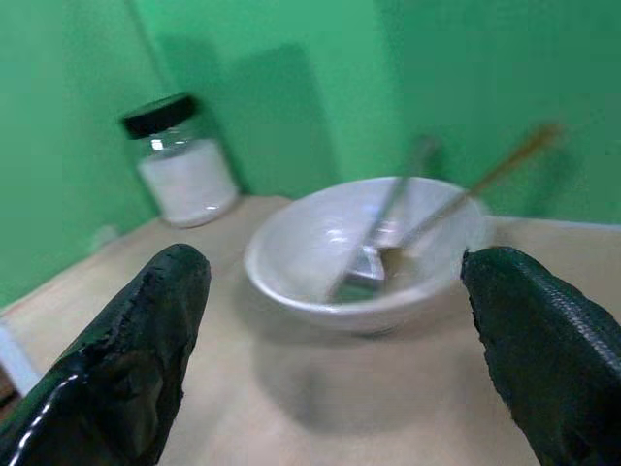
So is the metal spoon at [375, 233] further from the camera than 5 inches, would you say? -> yes
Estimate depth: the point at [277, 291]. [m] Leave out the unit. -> 0.250
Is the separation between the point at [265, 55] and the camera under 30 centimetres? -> no
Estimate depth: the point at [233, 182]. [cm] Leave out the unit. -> 52.6
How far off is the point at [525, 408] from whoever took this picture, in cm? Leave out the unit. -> 7.5
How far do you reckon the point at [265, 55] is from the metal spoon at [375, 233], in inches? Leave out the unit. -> 8.9
